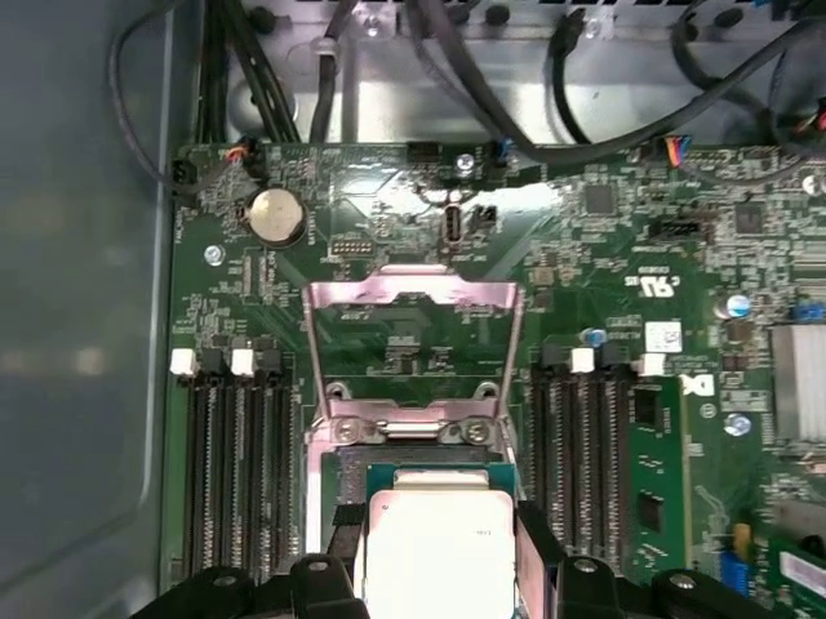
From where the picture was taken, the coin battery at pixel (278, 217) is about 7 in away.
